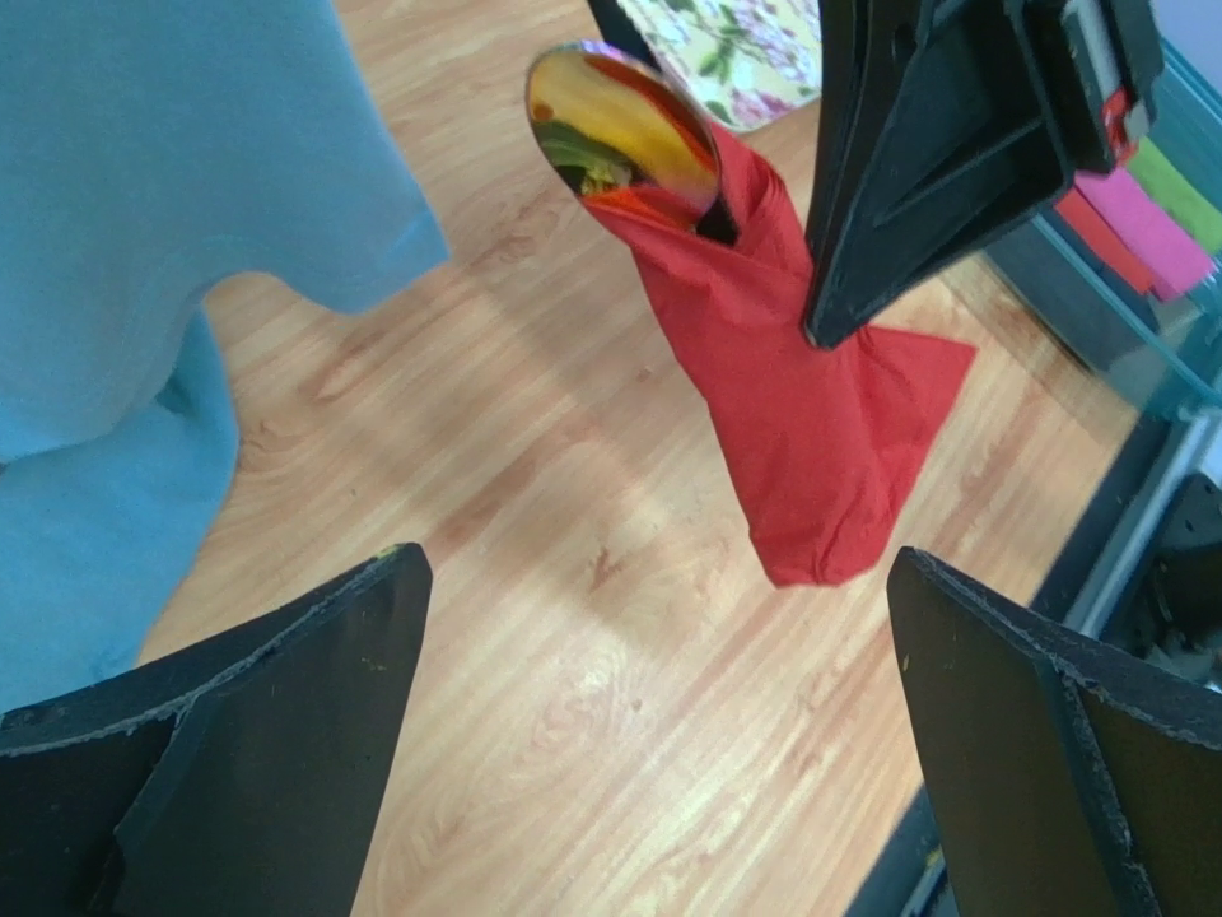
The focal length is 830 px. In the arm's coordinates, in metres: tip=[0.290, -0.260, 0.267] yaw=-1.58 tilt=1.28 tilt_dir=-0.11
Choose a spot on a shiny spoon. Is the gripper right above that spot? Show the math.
Shiny spoon: at (624, 130)
Where the gripper would land: (482, 707)
Gap right in the picture: about -0.003 m
Gap up in the picture: about 0.122 m
Picture right, in the arm's axes = (cos(yaw), sin(yaw)) = (cos(-1.58), sin(-1.58)) = (-0.009, -1.000)
Picture up, in the arm's axes = (-sin(yaw), cos(yaw)) = (1.000, -0.009)
Move = gap right * picture right + gap up * picture up = -0.003 * (-0.009, -1.000) + 0.122 * (1.000, -0.009) = (0.122, 0.002) m
New position = tip + move = (0.290, -0.260) + (0.122, 0.002) = (0.412, -0.258) m
Length of the move = sqrt(0.122^2 + 0.002^2) = 0.122 m
Lined up (within 0.02 m)? 0.122 >= 0.02, so no
